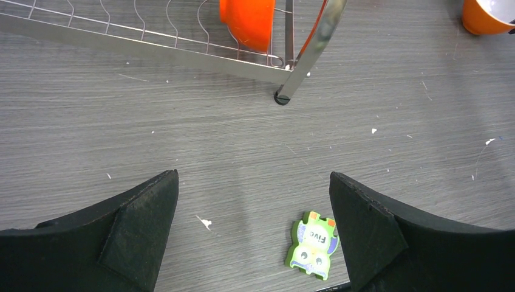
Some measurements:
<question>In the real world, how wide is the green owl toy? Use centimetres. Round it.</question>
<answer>5cm.</answer>
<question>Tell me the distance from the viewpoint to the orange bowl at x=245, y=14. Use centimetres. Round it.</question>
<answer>28cm.</answer>
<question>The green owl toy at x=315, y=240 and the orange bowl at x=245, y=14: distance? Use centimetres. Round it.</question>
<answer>26cm.</answer>
